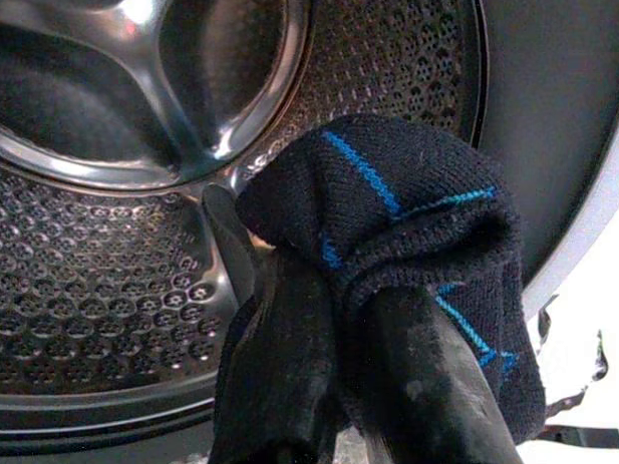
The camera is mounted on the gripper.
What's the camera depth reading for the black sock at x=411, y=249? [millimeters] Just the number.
66

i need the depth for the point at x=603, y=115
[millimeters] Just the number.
137

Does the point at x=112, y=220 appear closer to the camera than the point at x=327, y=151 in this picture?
no

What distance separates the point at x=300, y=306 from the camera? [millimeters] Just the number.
63

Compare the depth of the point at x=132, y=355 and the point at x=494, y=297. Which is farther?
point at x=132, y=355

